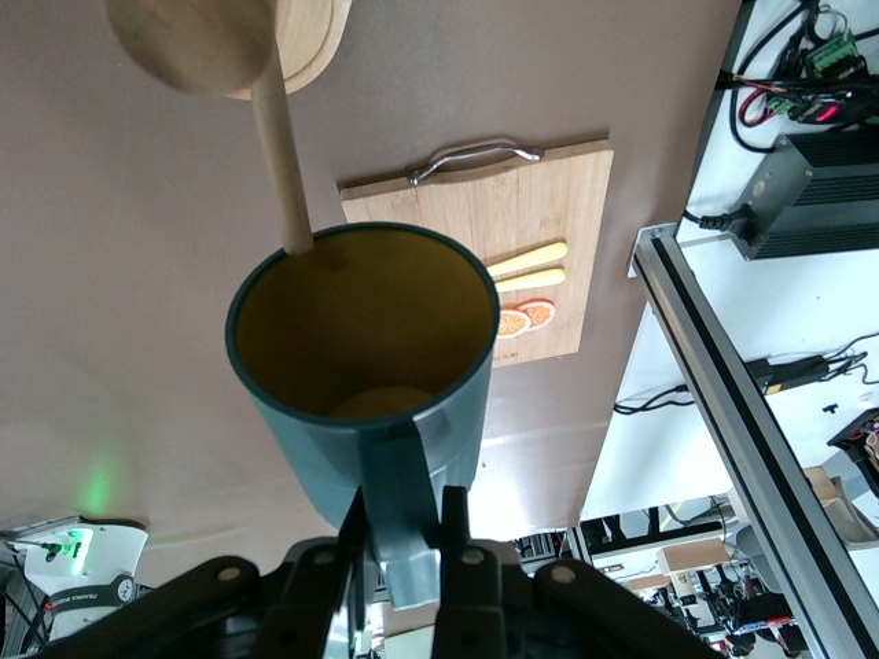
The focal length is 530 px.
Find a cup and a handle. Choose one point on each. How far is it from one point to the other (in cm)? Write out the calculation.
Cup: pixel (361, 337), depth ≈ 21.2 cm
Handle: pixel (401, 501), depth ≈ 13.6 cm
Offset across the image ≈ 4.7 cm
Depth offset = 21.2 - 13.6 = 7.6 cm
Total distance = sqrt(offset across the image^2 + depth offset^2) = sqrt(4.7^2 + 7.6^2) = 8.9 cm
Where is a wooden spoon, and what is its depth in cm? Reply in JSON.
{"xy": [280, 151], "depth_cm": 15.3}
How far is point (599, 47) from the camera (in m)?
0.397
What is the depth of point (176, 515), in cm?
103.8
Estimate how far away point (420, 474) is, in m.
0.134
